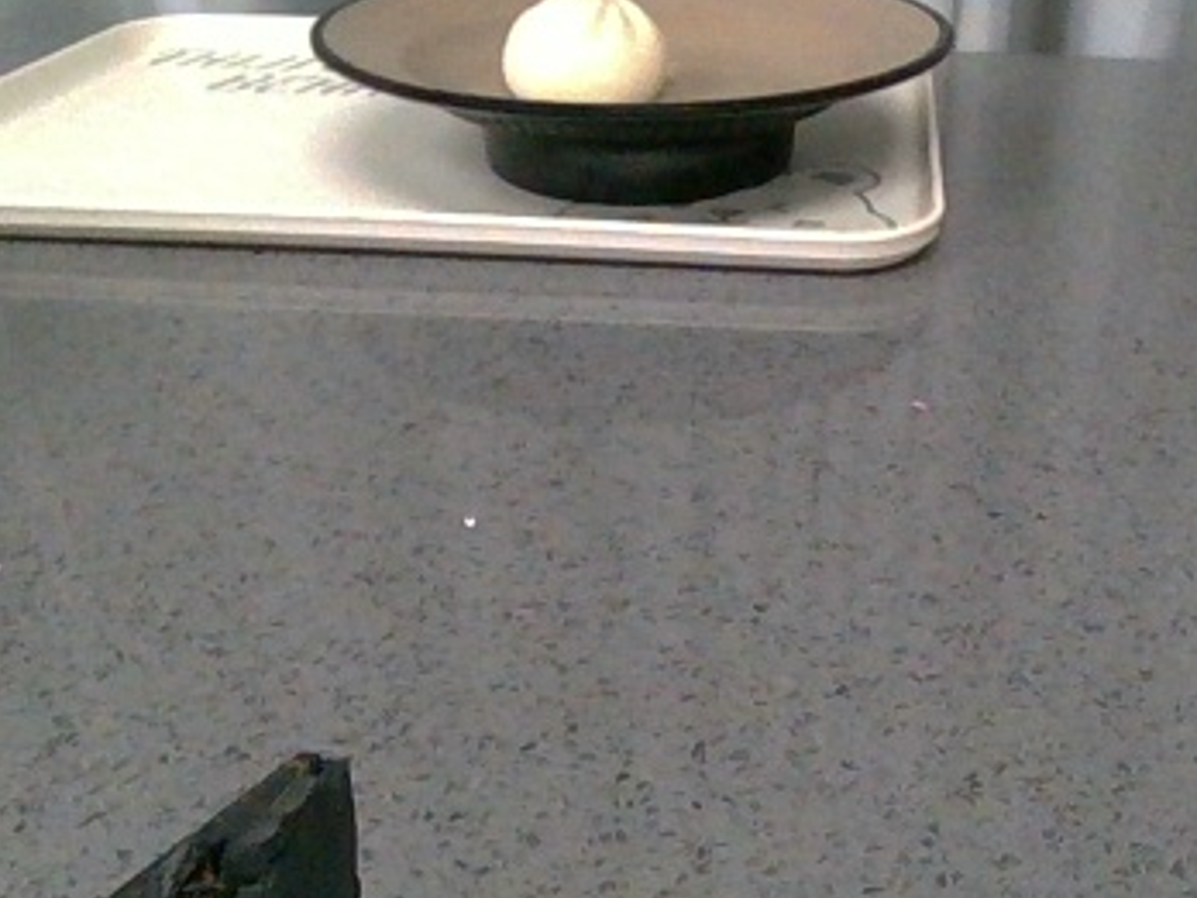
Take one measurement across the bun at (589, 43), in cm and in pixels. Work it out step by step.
Physical span ≈ 5.4 cm
Edge pixels: (503, 43), (662, 43)
Apparent span = 662 - 503 = 159 px
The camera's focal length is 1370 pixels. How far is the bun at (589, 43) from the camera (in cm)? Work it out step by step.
Depth = focal length × physical span / apparent span = 1370 × 5.4 / 159 = 46.5 cm
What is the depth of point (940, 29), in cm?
49.2
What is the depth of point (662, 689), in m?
0.25
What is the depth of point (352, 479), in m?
0.31
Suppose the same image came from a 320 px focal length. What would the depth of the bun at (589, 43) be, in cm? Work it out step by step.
Depth = focal length × physical span / apparent span = 320 × 5.4 / 159 = 10.9 cm
